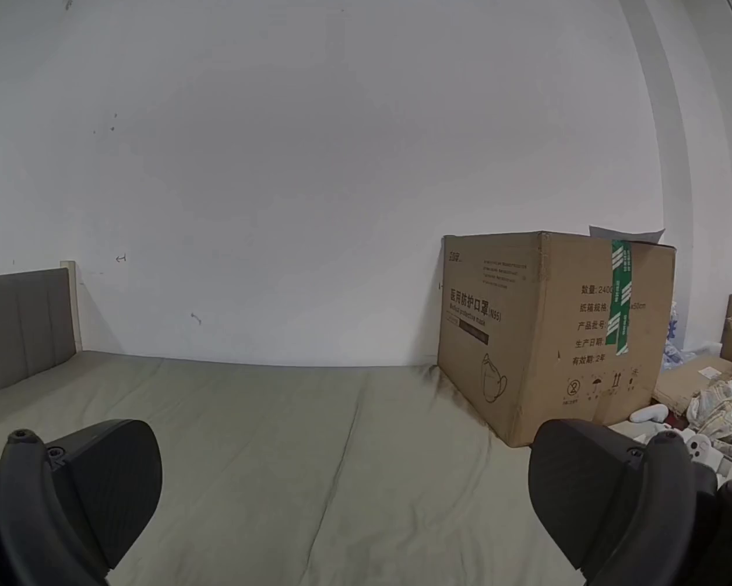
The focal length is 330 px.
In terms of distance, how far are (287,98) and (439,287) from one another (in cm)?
93.0

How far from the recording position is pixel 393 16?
1.070 metres

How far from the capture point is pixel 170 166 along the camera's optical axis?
3.424 feet

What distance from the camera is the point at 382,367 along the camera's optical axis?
4.016 feet

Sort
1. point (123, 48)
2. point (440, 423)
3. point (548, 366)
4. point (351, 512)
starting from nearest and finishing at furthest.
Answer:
point (351, 512) → point (548, 366) → point (440, 423) → point (123, 48)

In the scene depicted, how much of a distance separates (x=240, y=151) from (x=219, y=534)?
1154 millimetres

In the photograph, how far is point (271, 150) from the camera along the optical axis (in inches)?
43.11

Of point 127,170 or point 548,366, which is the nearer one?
point 548,366

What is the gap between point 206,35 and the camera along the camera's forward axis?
0.974 m

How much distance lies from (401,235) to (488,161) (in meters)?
0.482

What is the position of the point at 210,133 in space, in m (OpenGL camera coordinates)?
(-0.581, 0.595, -1.049)

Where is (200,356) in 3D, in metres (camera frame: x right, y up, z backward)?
(-0.633, -0.255, -1.161)

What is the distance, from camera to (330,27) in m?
1.047

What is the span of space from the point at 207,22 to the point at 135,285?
1.148m

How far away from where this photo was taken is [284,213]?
1135 mm

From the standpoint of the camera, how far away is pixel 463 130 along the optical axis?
118.1 centimetres

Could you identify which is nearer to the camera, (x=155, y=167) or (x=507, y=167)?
(x=155, y=167)

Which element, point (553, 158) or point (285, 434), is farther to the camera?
point (553, 158)

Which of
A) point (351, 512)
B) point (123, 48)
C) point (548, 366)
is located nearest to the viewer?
point (351, 512)

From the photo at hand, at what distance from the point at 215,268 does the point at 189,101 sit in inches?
26.66

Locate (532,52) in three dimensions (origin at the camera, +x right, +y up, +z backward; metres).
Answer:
(0.822, 1.113, -1.167)

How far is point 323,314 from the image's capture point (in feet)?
3.955

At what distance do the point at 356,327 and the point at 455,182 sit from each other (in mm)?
674
